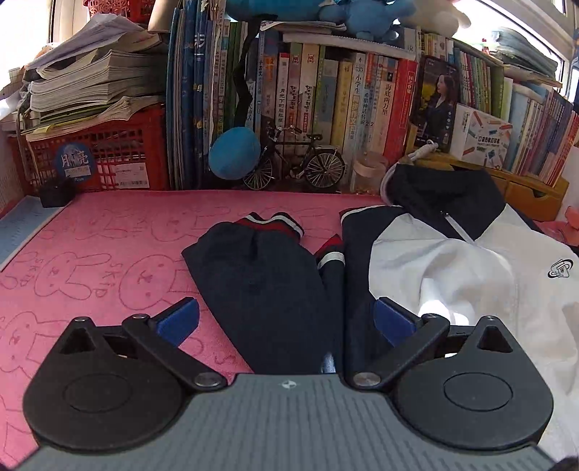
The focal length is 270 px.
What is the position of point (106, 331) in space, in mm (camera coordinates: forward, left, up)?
(78, 66, -35)

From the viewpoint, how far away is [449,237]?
0.32 m

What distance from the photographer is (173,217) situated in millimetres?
323

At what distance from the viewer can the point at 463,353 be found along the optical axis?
6.1 centimetres

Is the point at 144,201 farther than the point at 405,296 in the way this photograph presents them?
Yes

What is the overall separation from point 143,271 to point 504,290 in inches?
14.41

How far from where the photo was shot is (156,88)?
30.7cm

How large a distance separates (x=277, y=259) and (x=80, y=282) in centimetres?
21.0

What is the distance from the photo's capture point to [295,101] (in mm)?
366

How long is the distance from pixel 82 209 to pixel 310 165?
363 millimetres

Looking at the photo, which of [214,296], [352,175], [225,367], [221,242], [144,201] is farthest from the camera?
[352,175]

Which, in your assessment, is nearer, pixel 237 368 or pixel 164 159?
pixel 237 368

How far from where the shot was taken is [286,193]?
0.39 m

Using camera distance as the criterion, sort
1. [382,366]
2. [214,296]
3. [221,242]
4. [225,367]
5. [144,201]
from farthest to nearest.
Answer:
[144,201] > [221,242] > [214,296] > [225,367] > [382,366]

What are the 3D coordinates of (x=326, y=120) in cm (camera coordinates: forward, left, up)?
(39.3, -5.9, 17.7)

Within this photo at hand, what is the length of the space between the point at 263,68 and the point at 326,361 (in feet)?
1.18

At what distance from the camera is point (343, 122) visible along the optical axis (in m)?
0.40

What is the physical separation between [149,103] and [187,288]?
238mm

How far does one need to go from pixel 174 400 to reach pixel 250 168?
347 mm

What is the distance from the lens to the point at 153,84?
0.992ft

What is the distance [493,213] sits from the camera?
307 mm

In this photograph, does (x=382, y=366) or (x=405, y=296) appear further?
(x=405, y=296)

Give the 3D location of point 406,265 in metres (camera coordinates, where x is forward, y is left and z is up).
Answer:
(0.209, -0.097, -0.025)
